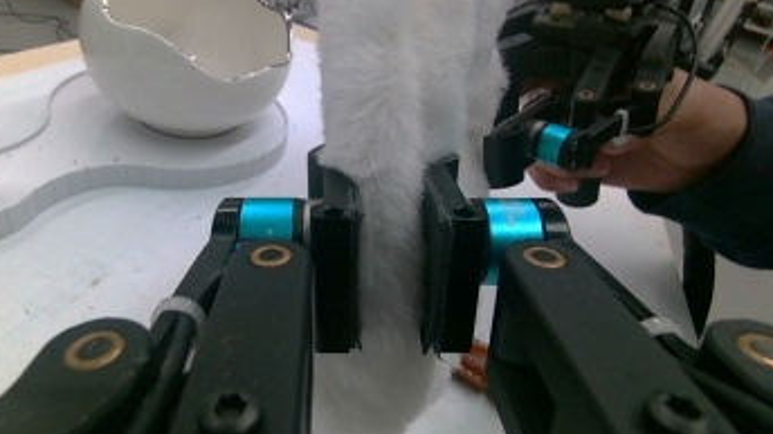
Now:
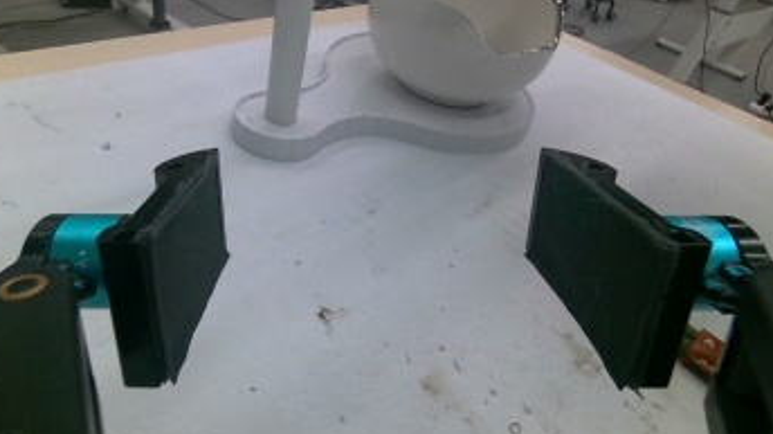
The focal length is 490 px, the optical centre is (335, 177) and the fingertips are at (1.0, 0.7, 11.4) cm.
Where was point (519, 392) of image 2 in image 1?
out of view
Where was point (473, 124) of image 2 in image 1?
[220, 154]
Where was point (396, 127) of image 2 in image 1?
[130, 172]
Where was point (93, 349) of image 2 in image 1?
out of view
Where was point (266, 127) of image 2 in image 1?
out of view
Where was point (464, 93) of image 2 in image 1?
[206, 122]
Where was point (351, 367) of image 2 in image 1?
out of view
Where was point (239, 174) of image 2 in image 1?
out of view
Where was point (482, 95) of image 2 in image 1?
[227, 121]
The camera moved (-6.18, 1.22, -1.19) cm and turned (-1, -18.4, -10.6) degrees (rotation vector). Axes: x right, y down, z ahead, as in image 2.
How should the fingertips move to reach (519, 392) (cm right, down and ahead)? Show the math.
In image 1: out of view, so can't triangulate
Estimated depth ≈ 19.5 cm
Right of the camera = (x − centre x) × depth / focal length = (519 − 335) × 19.5 / 490 = 7.3 cm
Down from the camera = (y − centre y) × depth / focal length = (392 − 177) × 19.5 / 490 = 8.6 cm
Offset = (right, down, depth) − fingertips = (7.3, 8.6, 19.5) − (1.0, 0.7, 11.4) = (6.3, 7.9, 8.1) cm
If I closed now, would that point be between the fingertips? no
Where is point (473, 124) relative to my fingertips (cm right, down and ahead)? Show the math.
In image 1: (220, 154)
Lens distortion: small
With the camera's turn undone = (220, 154) rotated by (1, 18.4, 10.6) degrees = (385, 140)
Shift in x = 385 − 473 = -88 px
Pixels from centre = 385 − 335 = 50 px
Depth = (focal length × move right − pixels from centre × move ahead) / shift = (490 × (-6.18) − 50 × (-1.19)) / (-88) = (-3028.2 − (-59.5)) / (-88) = -2968.7 / (-88) = 33.7 cm
Right of the camera = (x − centre x) × depth / focal length = (473 − 335) × 33.7 / 490 = 9.5 cm
Down from the camera = (y − centre y) × depth / focal length = (124 − 177) × 33.7 / 490 = -3.6 cm
Offset = (right, down, depth) − fingertips = (9.5, -3.6, 33.7) − (1.0, 0.7, 11.4) = (8.5, -4.3, 22.3) cm
If I closed now, would that point be between the fingertips? no
